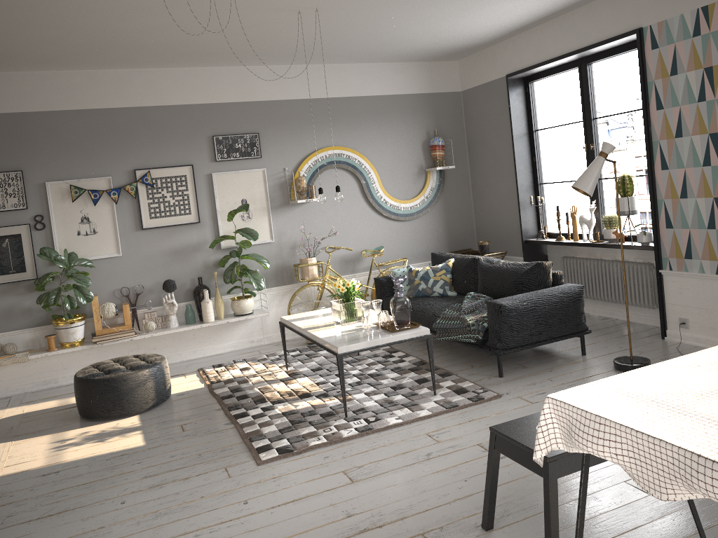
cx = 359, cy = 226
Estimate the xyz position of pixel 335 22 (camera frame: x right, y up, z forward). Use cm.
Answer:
(-20, 175, 533)

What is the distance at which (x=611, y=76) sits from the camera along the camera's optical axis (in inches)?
1762

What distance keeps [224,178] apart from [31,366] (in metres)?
2.57

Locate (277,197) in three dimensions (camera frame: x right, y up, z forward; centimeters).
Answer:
(-89, 31, 679)

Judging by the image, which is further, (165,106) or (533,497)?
(165,106)

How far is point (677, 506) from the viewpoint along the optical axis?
9.02 ft

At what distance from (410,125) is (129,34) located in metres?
3.46

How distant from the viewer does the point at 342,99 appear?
707 centimetres

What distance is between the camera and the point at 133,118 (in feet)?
20.4

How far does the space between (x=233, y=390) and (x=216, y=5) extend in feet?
9.89

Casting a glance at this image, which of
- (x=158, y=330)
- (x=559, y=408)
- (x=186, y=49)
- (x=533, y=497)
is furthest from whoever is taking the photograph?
(x=158, y=330)

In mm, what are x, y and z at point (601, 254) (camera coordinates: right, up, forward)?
(2448, -282, 6251)

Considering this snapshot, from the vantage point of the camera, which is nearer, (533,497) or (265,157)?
(533,497)

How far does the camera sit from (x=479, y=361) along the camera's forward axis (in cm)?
524

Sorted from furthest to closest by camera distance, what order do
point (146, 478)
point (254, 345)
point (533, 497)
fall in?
point (254, 345) > point (146, 478) > point (533, 497)

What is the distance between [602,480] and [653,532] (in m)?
0.47

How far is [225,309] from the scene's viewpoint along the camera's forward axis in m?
6.58

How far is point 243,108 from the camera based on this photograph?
6.63m

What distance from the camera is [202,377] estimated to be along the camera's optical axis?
5655 millimetres

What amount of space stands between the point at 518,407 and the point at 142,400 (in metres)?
2.83

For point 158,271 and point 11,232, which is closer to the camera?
point 11,232

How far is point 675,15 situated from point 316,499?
4.39 m

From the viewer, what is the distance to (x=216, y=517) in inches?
122
